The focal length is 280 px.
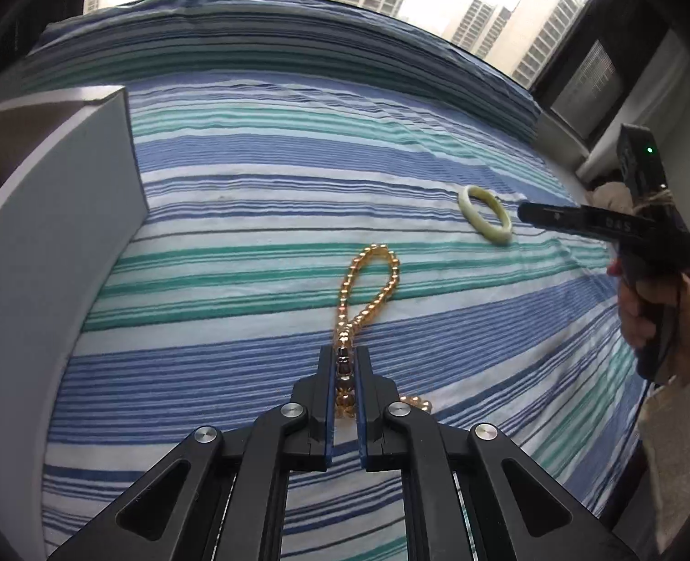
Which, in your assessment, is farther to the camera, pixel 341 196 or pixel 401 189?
pixel 401 189

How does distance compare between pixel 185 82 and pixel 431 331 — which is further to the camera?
pixel 185 82

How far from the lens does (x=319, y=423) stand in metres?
0.066

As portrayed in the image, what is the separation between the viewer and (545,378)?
203 mm

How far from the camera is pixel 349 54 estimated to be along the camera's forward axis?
367 mm

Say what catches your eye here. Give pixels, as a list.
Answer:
- amber bead necklace [367, 287]

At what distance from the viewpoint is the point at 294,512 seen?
107 millimetres

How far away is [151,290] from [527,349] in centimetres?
29.9

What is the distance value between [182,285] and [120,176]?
79 mm

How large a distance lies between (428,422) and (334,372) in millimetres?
39

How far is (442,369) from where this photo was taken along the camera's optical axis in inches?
6.97

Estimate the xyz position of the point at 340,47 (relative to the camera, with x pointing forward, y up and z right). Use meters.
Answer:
(0.352, 0.392, -0.007)

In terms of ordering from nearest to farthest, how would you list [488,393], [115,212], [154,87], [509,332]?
[115,212], [488,393], [509,332], [154,87]

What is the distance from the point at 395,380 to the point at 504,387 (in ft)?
0.325

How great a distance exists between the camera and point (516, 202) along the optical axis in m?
0.349

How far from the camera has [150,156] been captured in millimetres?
191

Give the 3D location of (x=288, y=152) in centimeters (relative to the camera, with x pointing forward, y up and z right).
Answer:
(24.1, 12.0, -5.2)

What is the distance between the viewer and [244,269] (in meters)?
0.170
